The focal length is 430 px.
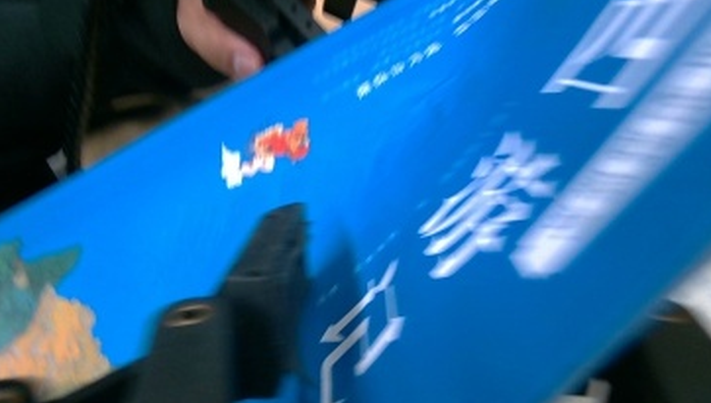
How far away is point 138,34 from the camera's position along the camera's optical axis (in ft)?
0.839

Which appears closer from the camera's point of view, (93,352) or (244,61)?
(93,352)

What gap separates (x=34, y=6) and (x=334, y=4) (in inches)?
8.97

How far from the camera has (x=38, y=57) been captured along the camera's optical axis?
316 millimetres

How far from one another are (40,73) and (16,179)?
0.423ft

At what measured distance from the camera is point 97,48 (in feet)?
0.965

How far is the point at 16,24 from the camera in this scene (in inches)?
12.07

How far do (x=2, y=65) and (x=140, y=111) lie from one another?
0.093 m

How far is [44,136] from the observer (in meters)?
0.366

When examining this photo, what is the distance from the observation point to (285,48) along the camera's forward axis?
0.674 ft

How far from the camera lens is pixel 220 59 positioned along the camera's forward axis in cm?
22.2

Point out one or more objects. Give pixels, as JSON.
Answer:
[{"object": "cover", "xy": [421, 146]}]

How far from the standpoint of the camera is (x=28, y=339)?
0.141m

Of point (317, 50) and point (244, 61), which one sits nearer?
point (317, 50)

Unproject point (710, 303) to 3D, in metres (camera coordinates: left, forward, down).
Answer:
(-0.147, 0.172, 0.042)

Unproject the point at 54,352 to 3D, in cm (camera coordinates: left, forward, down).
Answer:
(9.0, 12.9, 4.5)

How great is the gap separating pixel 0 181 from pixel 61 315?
0.334m
